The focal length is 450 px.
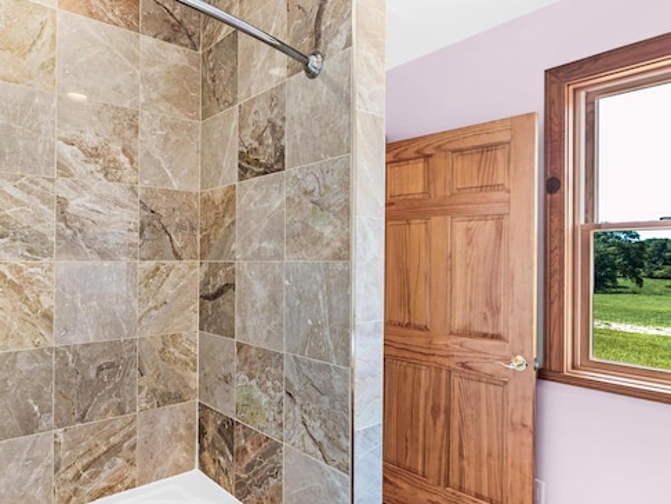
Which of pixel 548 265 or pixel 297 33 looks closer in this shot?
pixel 297 33

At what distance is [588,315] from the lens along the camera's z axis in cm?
215

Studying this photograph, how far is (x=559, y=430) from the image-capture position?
2090 millimetres

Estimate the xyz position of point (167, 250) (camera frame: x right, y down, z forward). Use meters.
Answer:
(-0.68, 0.00, 1.78)

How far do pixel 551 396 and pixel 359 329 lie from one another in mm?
1334

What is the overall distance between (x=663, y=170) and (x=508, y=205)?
61 centimetres

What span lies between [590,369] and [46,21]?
2577 mm

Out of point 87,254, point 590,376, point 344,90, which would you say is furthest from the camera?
point 590,376

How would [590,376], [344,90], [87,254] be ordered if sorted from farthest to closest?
[590,376] → [87,254] → [344,90]

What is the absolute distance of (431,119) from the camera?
260 cm

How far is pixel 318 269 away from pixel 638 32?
5.49 feet

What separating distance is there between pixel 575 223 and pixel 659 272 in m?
0.37

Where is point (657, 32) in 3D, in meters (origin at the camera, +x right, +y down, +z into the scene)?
(1.25, -0.86, 1.89)

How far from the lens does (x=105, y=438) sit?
5.24ft

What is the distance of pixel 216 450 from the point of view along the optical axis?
1761mm

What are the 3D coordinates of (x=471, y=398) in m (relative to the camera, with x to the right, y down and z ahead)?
(0.65, 0.71, 2.23)

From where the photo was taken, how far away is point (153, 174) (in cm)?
174

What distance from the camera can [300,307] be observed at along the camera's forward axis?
1417 mm

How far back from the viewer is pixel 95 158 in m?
1.59

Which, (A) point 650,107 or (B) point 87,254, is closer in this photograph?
(B) point 87,254

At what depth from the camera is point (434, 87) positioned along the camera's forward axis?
2.59 metres

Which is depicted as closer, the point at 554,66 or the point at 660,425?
the point at 660,425

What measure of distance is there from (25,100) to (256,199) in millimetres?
833
